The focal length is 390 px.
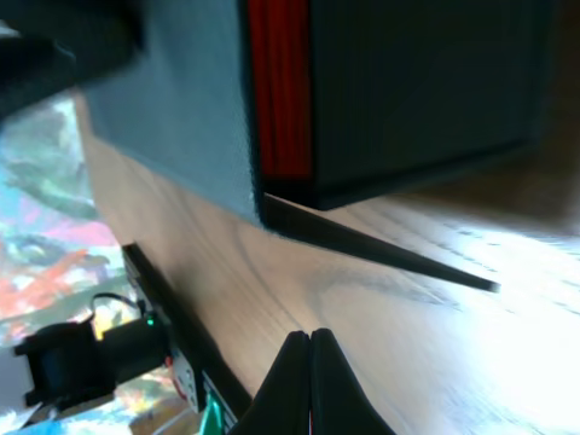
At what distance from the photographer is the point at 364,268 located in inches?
7.17

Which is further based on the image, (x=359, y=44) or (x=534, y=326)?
(x=534, y=326)

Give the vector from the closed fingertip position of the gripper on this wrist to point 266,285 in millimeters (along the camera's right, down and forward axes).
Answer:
(-19, 13, 178)

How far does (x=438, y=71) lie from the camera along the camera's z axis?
76 mm

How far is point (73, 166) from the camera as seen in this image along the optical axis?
3.626ft

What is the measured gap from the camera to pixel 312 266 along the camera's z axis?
0.219 metres

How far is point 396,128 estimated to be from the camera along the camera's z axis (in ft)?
0.242

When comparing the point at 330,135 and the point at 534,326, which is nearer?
the point at 330,135

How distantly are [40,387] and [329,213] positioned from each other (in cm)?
35.3

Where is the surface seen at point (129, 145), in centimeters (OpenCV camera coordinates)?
(-5.1, -2.3, 12.8)

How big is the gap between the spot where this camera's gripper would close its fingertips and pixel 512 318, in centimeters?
7.6

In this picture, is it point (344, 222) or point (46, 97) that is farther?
point (344, 222)

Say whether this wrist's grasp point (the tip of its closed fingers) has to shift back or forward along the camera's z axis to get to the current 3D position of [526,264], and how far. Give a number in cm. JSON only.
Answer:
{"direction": "forward", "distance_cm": 2.3}

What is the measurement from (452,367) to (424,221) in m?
0.059

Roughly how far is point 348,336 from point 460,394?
66 mm

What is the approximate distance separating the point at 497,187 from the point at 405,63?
0.227 feet

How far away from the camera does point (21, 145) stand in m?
1.033

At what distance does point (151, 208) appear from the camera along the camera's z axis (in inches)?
19.20

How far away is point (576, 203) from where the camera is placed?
0.102 metres

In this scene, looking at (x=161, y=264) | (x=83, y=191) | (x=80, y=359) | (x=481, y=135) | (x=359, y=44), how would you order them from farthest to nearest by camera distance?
1. (x=83, y=191)
2. (x=161, y=264)
3. (x=80, y=359)
4. (x=481, y=135)
5. (x=359, y=44)

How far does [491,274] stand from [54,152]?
119.5 cm

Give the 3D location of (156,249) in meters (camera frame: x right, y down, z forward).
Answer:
(-0.173, 0.042, 0.517)

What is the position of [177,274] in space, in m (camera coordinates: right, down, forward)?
(-0.131, 0.067, 0.461)

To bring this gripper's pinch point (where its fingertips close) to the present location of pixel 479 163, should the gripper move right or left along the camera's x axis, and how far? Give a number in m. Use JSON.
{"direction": "right", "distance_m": 0.043}

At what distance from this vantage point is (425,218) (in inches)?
5.73

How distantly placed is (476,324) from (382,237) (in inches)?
1.97

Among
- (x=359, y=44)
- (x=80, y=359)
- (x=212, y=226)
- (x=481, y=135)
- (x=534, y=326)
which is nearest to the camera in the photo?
(x=359, y=44)
